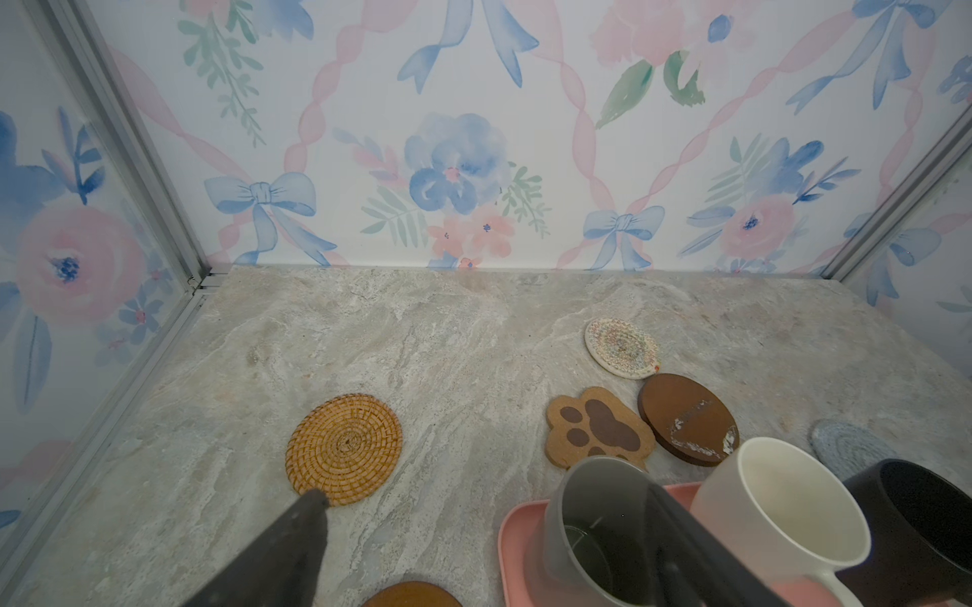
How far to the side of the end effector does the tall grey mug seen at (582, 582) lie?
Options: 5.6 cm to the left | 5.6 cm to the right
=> 5.6 cm to the right
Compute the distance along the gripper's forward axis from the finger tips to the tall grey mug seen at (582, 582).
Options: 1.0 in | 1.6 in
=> 1.6 in
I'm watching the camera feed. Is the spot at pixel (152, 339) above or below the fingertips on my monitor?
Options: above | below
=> above
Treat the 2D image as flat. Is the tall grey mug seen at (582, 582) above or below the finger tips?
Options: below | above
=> below
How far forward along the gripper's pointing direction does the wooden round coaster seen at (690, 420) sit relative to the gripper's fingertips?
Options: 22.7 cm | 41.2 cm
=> 22.7 cm
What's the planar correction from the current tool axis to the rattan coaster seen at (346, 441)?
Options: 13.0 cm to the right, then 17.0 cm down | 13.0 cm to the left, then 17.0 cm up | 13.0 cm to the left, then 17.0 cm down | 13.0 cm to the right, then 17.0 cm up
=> 13.0 cm to the left, then 17.0 cm down
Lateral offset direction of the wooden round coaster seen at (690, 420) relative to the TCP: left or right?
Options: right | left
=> right
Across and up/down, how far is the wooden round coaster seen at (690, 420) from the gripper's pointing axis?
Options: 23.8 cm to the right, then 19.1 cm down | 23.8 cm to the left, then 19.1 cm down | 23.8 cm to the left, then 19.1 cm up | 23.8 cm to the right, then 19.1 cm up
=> 23.8 cm to the right, then 19.1 cm down
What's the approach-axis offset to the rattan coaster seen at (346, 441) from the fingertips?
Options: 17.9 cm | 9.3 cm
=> 17.9 cm
